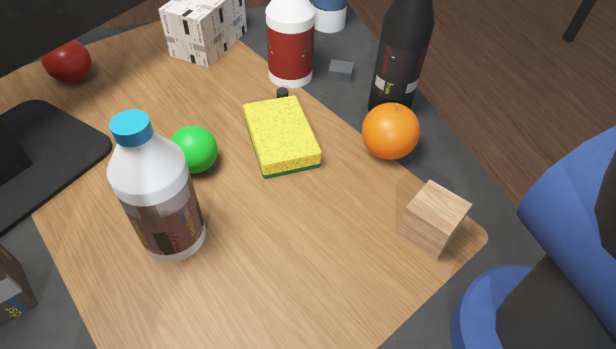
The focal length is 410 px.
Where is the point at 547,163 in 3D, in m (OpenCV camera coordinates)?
(0.971, -0.043, 1.656)

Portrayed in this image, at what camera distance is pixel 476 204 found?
48.3 centimetres

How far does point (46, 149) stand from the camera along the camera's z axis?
506 millimetres

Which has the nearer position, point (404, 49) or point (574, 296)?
point (574, 296)

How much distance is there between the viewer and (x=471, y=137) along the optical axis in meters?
1.743

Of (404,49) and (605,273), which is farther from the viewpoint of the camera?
(404,49)

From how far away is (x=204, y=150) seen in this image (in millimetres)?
467

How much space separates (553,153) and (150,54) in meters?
1.642

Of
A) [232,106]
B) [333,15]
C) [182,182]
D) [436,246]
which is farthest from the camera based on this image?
[333,15]

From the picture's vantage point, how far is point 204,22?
23.37 inches

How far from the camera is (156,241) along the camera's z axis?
39.0 cm

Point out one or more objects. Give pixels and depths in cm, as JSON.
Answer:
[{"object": "box", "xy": [202, 28], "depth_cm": 59.3}, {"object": "block", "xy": [340, 70], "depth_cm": 62.0}, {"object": "ball", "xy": [196, 147], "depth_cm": 46.2}, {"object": "sponge", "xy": [281, 137], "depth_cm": 50.6}]

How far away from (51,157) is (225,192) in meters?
0.220

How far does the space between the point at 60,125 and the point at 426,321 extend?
19.81 inches

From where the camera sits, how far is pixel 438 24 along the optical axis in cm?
234.9

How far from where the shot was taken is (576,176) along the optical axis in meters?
0.232

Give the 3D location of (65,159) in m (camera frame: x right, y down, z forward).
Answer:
(-0.294, -0.018, 0.496)

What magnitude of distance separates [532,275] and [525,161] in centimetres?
153.9
